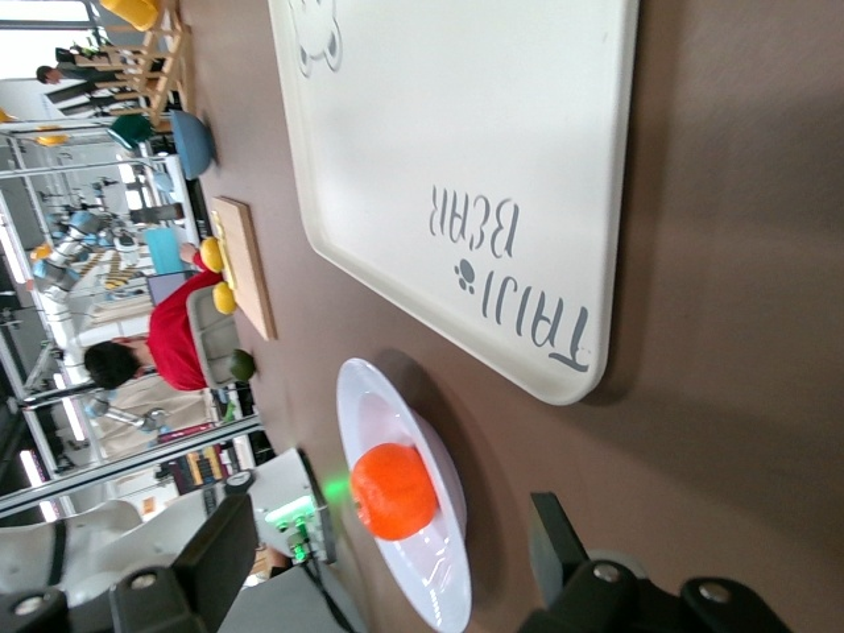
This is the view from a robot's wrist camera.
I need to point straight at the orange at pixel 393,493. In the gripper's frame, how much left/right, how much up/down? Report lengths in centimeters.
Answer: 1.0 cm left, then 9.3 cm down.
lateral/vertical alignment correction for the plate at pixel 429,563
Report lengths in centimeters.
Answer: 1.6 cm right, then 16.9 cm down.
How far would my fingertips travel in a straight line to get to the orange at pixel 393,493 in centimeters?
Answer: 22.2 cm.
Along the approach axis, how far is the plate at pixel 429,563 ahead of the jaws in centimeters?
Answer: 23.3 cm.
